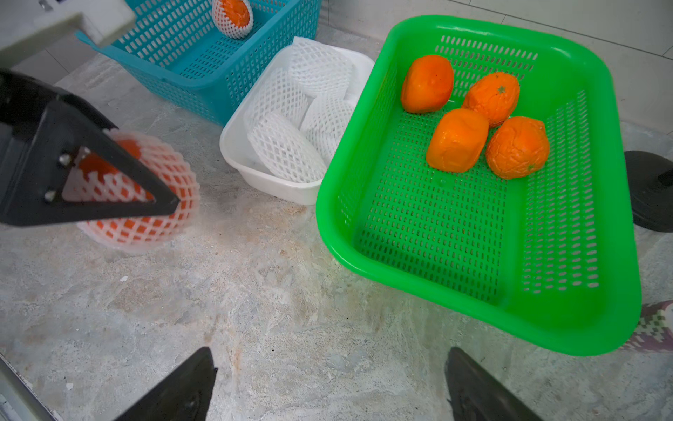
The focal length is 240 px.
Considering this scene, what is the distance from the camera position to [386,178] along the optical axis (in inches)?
13.70

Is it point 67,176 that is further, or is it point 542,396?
point 542,396

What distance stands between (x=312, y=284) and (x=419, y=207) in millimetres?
176

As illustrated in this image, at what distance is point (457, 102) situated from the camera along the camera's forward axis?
395 millimetres

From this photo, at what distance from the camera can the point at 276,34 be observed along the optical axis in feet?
1.195

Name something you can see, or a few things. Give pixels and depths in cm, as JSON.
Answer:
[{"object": "netted orange", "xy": [153, 218], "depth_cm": 18.5}]

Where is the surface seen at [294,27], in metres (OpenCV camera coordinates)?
(-0.053, -0.310, 0.401)

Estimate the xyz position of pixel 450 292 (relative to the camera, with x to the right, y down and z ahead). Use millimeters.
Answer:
(100, 52, 190)

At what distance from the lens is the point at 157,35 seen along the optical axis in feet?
1.384

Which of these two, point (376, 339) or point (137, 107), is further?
point (137, 107)

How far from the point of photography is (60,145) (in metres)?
0.137

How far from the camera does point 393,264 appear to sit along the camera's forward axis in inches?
11.70

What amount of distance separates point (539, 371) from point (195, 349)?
0.376 meters

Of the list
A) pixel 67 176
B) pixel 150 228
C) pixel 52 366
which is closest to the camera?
pixel 67 176

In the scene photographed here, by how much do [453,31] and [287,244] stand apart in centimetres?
36.9

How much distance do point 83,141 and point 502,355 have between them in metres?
0.399

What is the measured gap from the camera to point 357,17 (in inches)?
20.04

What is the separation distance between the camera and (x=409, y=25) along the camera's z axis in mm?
339
